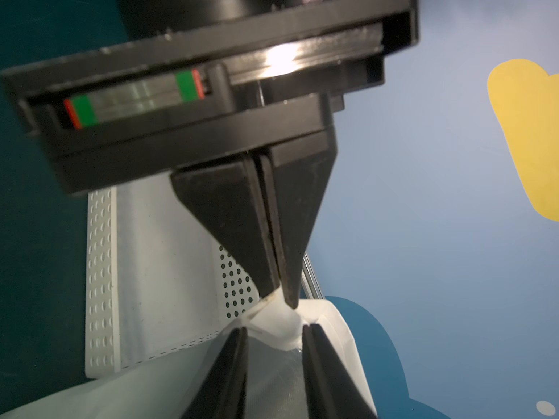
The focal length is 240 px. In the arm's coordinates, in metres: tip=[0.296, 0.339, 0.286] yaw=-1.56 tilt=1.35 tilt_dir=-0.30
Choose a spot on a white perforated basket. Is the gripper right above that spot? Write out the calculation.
White perforated basket: at (168, 288)
Where the gripper would land: (23, 393)
Gap right in the image: about 0.105 m
Gap up in the image: about 0.129 m
Image right, in the arm's axes = (cos(yaw), sin(yaw)) = (cos(-1.56), sin(-1.56)) = (0.011, -1.000)
Image up, in the arm's axes = (-sin(yaw), cos(yaw)) = (1.000, 0.011)
Move = gap right * image right + gap up * image up = 0.105 * (0.011, -1.000) + 0.129 * (1.000, 0.011) = (0.130, -0.104) m
Goal = tip + move = (0.296, 0.339) + (0.130, -0.104) = (0.426, 0.235) m
Length of the move = sqrt(0.130^2 + (-0.104)^2) = 0.166 m
Lined up (within 0.02 m)? 0.166 >= 0.02, so no
